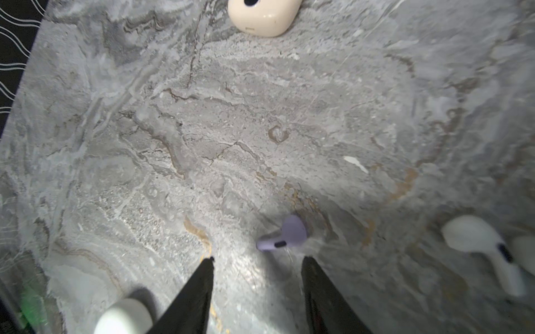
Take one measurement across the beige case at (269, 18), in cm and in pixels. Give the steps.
Real span ≈ 4.7 cm
Opposite edges: (230, 18), (294, 18)
Span in the image = 294 - 230 = 64 px
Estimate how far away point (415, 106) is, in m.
0.102
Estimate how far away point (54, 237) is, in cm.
21.0
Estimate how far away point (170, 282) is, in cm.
14.3
